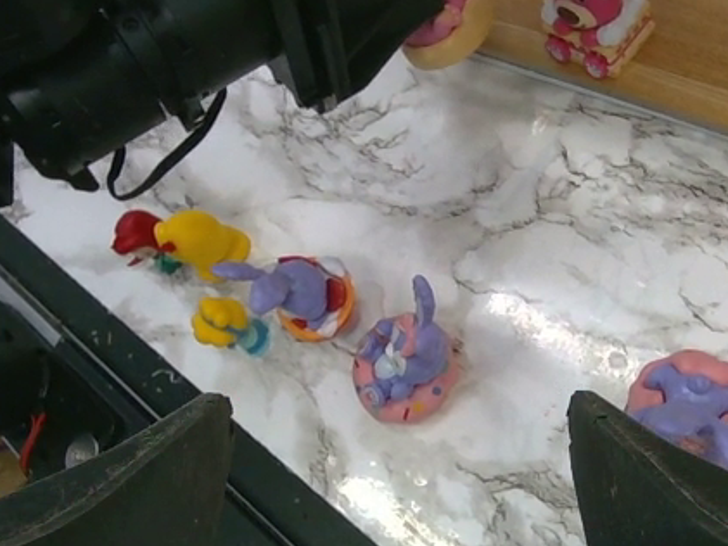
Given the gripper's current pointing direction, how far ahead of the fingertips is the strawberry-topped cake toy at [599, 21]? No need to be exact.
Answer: 0.26m
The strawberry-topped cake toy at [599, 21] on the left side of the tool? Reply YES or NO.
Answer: NO
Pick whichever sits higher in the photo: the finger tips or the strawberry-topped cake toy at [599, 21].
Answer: the strawberry-topped cake toy at [599, 21]
